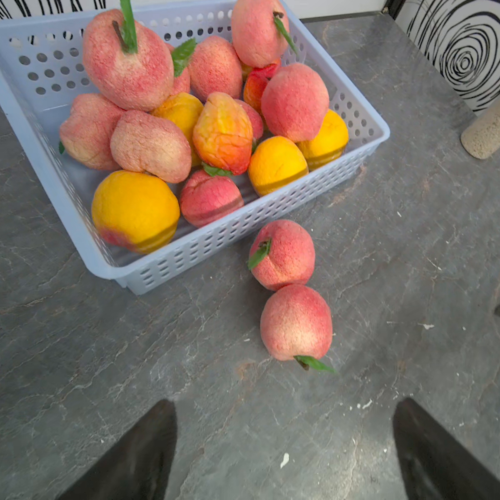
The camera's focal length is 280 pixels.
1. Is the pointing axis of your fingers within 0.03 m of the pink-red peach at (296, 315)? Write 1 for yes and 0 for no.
0
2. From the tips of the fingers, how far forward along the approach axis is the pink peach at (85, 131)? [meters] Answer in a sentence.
The gripper's remaining advance to be level with the pink peach at (85, 131) is 0.214 m.
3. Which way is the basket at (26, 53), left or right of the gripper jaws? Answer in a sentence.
The side of the gripper that the basket at (26, 53) is on is the left.
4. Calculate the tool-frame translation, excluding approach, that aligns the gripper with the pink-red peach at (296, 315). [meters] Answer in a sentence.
The in-plane displacement from the gripper axis to the pink-red peach at (296, 315) amounts to 0.010 m right and 0.062 m down.
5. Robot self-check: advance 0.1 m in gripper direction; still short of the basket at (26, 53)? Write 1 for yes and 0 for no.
1
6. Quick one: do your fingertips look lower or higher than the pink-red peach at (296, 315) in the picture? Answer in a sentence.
In the picture, the fingertips appear lower than the pink-red peach at (296, 315).
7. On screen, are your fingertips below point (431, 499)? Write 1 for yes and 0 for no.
0.
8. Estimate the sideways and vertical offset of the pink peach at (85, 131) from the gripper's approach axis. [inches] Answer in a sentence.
Aligning the claw with the pink peach at (85, 131) in the gripper's frame takes 7.2 in left and 2.6 in up.
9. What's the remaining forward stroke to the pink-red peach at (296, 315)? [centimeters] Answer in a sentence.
The gripper's remaining advance to be level with the pink-red peach at (296, 315) is 12.5 cm.
